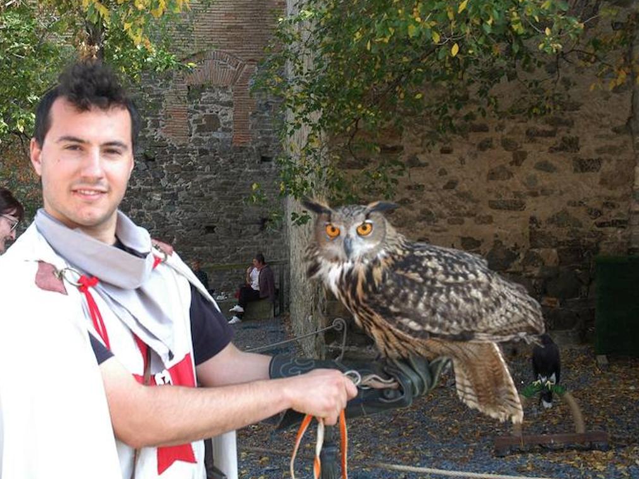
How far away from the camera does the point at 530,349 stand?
22.7 feet

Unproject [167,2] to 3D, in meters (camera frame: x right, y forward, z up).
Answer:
(-0.83, 4.21, 1.30)

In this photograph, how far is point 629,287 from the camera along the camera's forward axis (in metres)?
7.29

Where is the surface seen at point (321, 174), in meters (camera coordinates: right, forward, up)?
(0.02, 6.15, 0.51)

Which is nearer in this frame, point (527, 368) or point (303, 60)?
point (527, 368)

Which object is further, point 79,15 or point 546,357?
point 79,15

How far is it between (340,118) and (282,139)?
1.02m

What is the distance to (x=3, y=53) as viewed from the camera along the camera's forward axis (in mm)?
6445

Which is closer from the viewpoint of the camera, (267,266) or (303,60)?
(303,60)

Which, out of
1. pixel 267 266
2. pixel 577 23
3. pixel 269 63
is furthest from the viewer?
pixel 267 266

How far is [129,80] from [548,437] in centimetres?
701

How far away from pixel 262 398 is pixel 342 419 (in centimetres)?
27

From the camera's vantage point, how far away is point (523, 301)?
214cm

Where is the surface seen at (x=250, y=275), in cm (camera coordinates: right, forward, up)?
(-126, 1409, -67)

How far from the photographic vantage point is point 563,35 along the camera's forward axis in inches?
199

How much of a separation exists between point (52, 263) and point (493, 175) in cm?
625

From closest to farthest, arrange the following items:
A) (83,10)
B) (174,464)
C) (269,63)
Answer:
(174,464) < (83,10) < (269,63)

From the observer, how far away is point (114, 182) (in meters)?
1.54

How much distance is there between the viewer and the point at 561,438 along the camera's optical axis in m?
4.94

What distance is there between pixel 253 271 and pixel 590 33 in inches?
322

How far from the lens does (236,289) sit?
1545 cm

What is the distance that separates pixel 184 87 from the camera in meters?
15.3

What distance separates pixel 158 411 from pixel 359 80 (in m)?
4.66
